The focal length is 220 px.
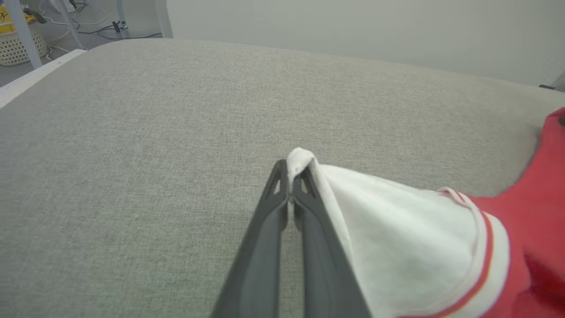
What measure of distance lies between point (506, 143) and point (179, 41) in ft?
1.559

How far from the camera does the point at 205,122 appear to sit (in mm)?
207

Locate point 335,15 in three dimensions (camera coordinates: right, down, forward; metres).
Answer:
(0.130, -0.333, 0.527)

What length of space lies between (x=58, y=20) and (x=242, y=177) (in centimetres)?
190.3

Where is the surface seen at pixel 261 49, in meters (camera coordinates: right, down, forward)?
(-0.034, -0.165, 0.351)

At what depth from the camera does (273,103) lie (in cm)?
23.7

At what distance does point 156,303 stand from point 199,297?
0.077 feet

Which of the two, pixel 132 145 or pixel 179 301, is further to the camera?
pixel 132 145

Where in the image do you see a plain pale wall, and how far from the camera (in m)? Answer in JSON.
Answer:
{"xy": [353, 26], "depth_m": 0.541}

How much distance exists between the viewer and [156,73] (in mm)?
263

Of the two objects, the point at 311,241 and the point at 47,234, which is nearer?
the point at 311,241

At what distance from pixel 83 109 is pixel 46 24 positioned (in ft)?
5.547

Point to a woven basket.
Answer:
[15, 43]

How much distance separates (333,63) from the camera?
33.3 centimetres

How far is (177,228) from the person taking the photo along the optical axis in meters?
0.141

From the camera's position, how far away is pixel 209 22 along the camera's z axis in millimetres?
561

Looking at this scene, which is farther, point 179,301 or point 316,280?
point 179,301

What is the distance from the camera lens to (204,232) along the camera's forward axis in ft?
0.464

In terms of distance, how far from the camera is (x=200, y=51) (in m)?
0.318
